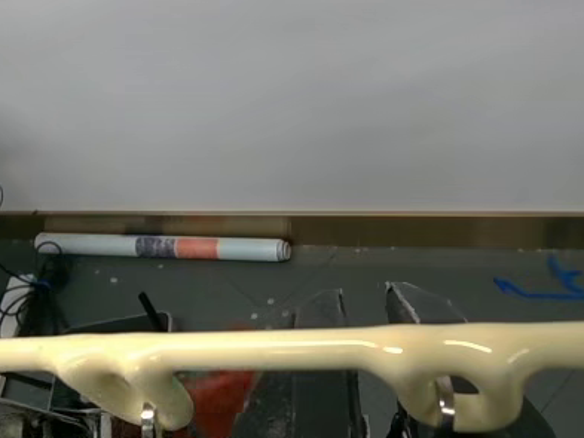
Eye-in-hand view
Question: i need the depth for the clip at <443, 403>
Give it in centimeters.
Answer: Approximately 6.3 cm.

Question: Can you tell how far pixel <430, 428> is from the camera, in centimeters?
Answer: Approximately 6.7 cm.

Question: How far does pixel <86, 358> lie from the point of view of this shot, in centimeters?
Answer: Approximately 6.6 cm.

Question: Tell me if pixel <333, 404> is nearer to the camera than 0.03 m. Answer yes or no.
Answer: No.

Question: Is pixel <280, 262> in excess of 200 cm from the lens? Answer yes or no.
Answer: No.

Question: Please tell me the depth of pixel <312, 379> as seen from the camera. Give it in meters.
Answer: Approximately 0.069 m.

